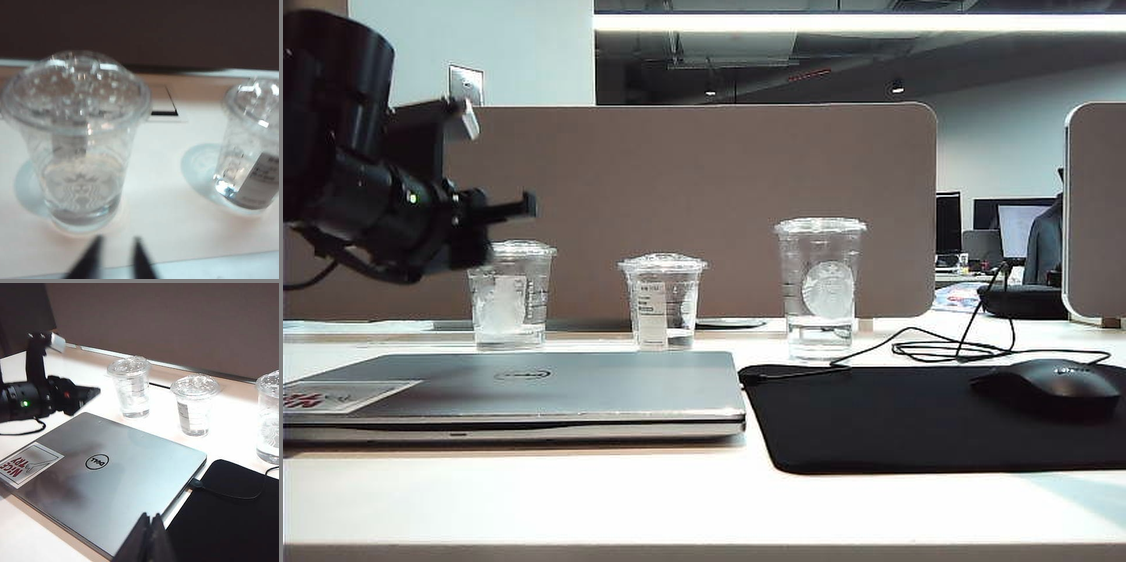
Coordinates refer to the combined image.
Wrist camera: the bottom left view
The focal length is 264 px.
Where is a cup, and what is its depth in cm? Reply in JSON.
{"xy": [128, 388], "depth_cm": 56.6}
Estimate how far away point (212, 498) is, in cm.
40.6
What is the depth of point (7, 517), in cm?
39.4
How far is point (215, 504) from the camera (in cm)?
39.5
